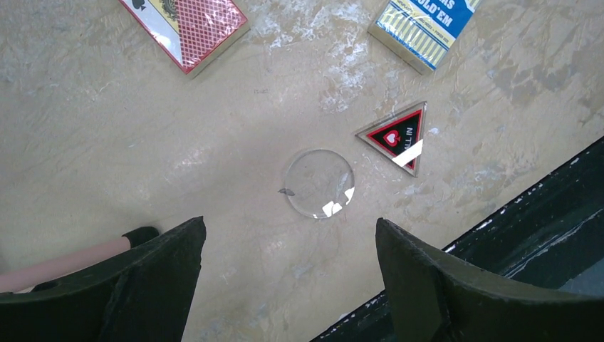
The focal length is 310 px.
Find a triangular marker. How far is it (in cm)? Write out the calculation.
Position in the image: (393, 135)
Endpoints: (385, 155), (423, 102)
Span in pixels = √((423 − 385)² + (155 − 102)²) = 65 px
Actual span ≈ 6.0 cm
Depth = focal length × actual span / span in pixels = 310 × 6.0 / 65 = 28.6 cm
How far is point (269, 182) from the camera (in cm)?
27.8
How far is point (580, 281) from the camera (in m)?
0.326
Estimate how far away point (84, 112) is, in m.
0.251
